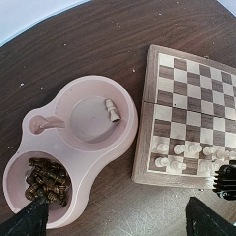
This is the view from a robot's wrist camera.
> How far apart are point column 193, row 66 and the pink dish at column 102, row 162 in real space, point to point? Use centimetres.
27 cm
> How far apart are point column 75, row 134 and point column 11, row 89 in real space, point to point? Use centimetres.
20 cm
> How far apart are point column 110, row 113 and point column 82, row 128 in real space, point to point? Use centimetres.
6 cm
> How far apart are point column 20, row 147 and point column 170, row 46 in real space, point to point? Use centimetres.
39 cm
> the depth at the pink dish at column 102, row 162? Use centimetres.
25 cm
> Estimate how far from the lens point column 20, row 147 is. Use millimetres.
240 mm
